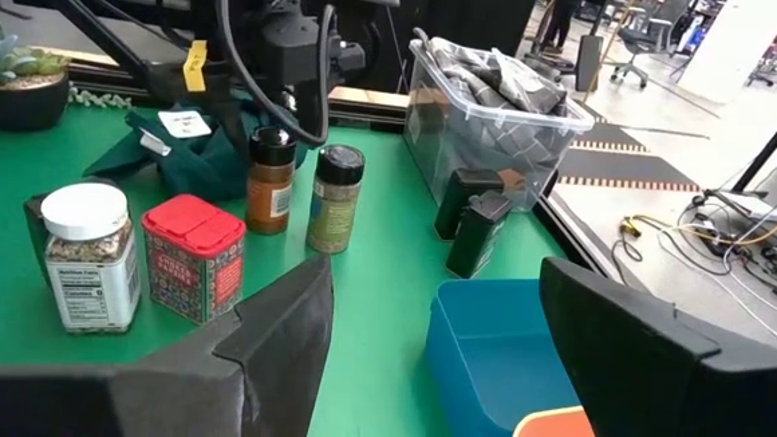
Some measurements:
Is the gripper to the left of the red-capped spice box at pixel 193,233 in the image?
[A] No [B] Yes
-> [A]
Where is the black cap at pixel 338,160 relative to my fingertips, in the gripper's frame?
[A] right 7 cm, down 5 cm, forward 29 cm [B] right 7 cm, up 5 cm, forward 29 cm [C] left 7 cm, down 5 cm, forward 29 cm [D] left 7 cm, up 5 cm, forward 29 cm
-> [C]
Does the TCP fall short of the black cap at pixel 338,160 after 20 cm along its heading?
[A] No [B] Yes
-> [B]
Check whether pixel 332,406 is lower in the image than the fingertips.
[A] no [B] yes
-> [B]
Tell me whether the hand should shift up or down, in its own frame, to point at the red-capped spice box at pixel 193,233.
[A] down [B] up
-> [A]
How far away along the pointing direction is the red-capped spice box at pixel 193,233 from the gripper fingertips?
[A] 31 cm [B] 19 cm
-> [B]
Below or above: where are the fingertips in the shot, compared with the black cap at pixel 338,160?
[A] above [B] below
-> [B]
